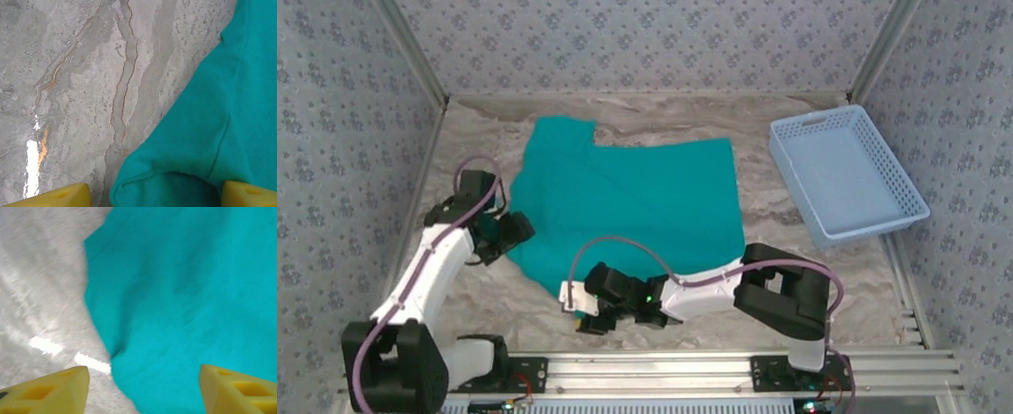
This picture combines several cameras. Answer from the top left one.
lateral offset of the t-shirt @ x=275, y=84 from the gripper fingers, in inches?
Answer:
It's 2.5 in right.
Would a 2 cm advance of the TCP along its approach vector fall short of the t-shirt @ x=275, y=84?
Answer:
yes
